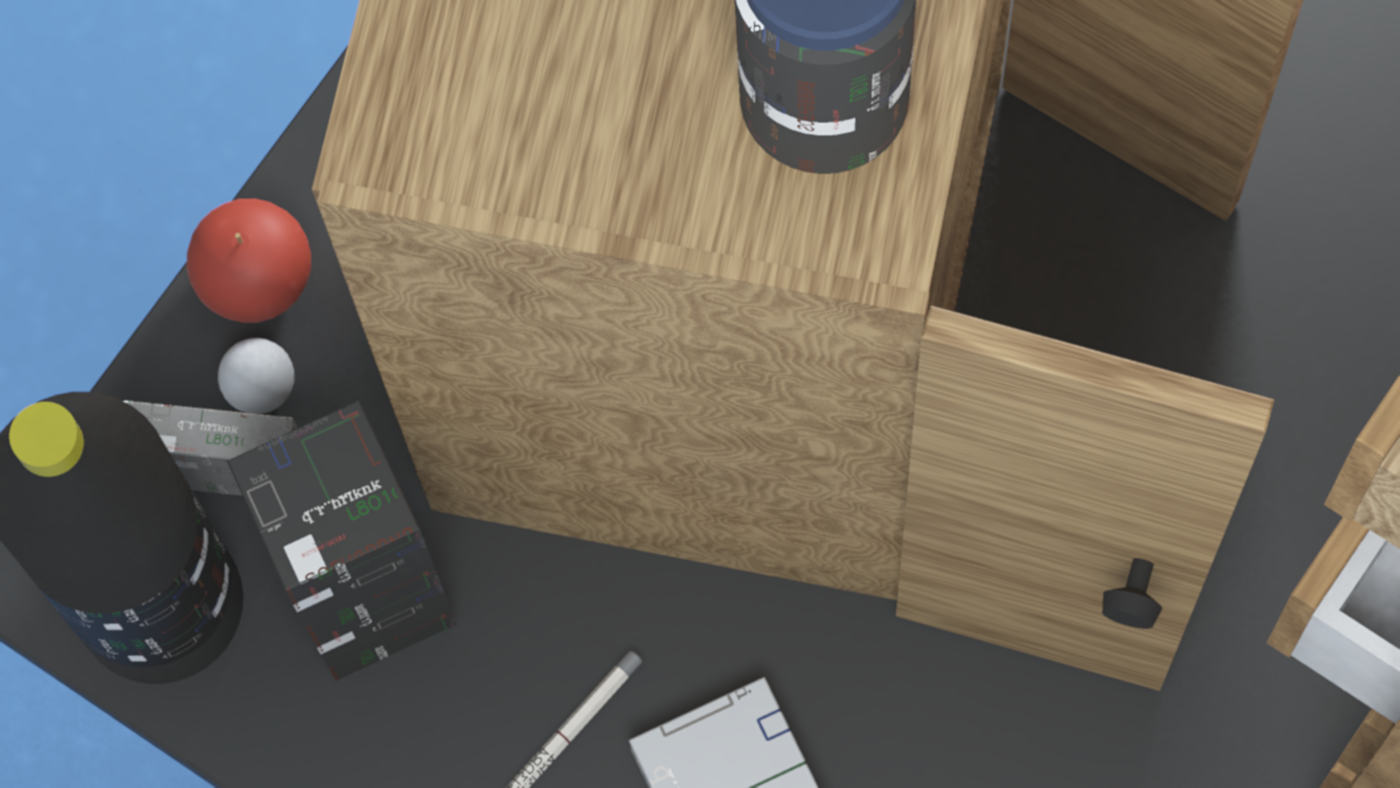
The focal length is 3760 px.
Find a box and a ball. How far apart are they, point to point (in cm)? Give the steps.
Box: at (343, 540), depth ≈ 176.8 cm
Ball: at (256, 376), depth ≈ 195.8 cm
Difference across the image ≈ 10.0 cm
Depth difference = 195.8 − 176.8 = 19.0 cm
Distance = √(difference across the image² + depth difference²) = √(10.0² + 19.0²) = 21.5 cm
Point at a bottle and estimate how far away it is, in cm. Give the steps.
Position in the image: (116, 537)
Edges: (37, 584), (192, 491)
Apparent size = √((192 − 37)² + (584 − 491)²) = 181 px
Physical size ≈ 8.5 cm
Distance = focal length × physical size / apparent size = 3760 × 8.5 / 181 = 176.6 cm
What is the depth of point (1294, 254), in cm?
200.2
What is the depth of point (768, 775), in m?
1.897
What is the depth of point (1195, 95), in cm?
188.2
